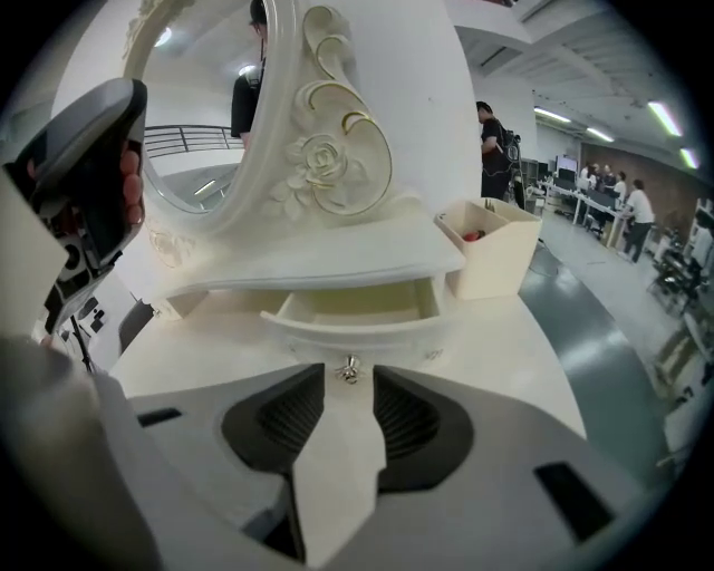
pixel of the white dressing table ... (502, 335)
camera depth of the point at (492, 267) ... 0.163 m.
